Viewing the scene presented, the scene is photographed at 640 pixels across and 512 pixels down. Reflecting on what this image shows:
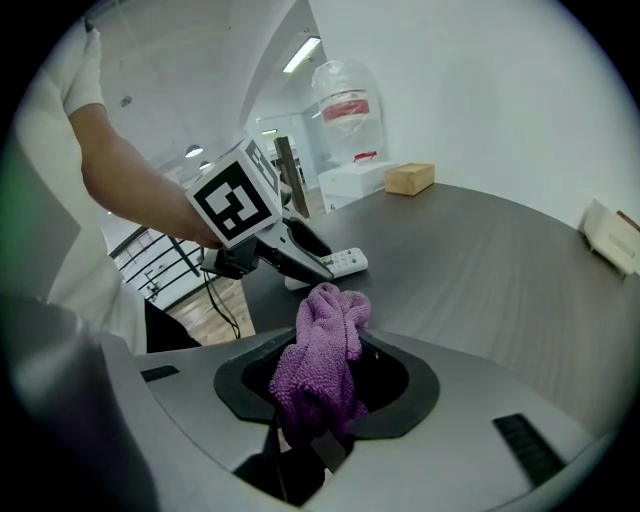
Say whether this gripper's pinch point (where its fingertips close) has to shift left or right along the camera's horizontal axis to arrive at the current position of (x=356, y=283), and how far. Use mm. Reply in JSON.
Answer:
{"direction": "right", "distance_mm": 51}

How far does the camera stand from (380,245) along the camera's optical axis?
28.3cm

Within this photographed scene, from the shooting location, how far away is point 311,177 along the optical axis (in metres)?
4.280

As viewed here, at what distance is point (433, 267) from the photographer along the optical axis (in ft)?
0.683

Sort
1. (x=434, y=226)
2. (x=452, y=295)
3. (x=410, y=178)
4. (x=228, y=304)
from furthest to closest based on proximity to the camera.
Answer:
(x=228, y=304), (x=410, y=178), (x=434, y=226), (x=452, y=295)

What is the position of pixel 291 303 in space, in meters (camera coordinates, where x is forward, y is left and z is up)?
(0.215, 0.053, -0.074)

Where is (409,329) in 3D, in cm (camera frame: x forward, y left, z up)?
(14.8, -9.3, -8.6)

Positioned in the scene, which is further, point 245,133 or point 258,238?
point 245,133

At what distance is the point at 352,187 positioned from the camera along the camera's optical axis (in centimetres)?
58.4

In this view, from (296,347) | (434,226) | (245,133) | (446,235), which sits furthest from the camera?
(245,133)

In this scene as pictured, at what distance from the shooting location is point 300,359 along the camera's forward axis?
0.217 feet

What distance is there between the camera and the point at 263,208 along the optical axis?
0.376 ft

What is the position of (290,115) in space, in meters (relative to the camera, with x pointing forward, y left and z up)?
(3.250, 1.025, 3.873)

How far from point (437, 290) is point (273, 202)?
223 mm

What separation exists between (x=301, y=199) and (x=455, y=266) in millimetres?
2170

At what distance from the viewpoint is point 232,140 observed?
3.225m

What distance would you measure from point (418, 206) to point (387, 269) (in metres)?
0.285

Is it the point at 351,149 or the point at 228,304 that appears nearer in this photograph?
the point at 351,149

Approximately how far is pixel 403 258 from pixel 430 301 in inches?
3.56

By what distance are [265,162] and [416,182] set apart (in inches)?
19.58

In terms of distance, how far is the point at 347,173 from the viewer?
22.17 inches

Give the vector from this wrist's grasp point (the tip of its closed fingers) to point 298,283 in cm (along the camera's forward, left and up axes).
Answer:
(11.0, 3.5, 1.0)

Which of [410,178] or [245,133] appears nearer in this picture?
[410,178]

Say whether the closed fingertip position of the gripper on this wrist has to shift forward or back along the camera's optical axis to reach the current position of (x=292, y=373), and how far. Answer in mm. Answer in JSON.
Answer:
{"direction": "back", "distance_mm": 49}

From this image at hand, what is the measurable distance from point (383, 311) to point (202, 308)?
6.167 feet

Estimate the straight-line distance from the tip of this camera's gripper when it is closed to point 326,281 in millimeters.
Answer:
95

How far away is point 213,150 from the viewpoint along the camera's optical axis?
3.265m
